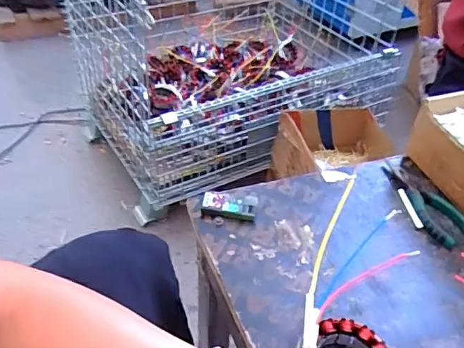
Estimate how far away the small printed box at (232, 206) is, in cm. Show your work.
Edge pixels: (201, 202), (254, 209)
Real size ≈ 6.7 cm
Apparent size = √((254 - 201)² + (209 - 202)²) = 53 px
Focal length ≈ 480 px
Distance = focal length · real size / apparent size = 480 · 6.7 / 53 = 60.7 cm
